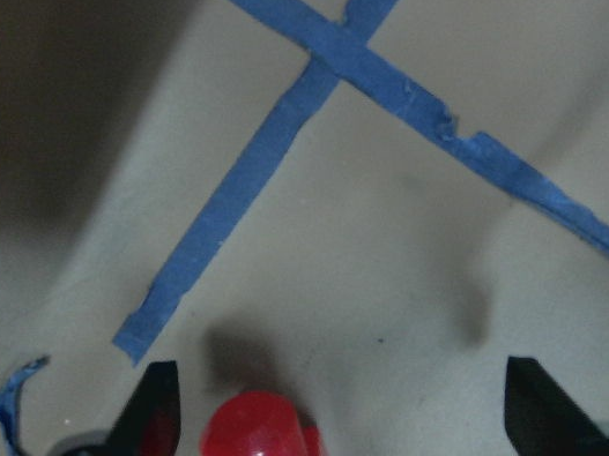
(1) Report the horizontal and vertical correction that brings the gripper in line with the red block.
(1) right 2.1 cm / down 0.3 cm
(2) left 2.1 cm / down 0.3 cm
Solution: (2)
(2) Where along the depth axis is the red block, counting from the camera?
(1) 13.8 cm
(2) 6.3 cm
Solution: (1)
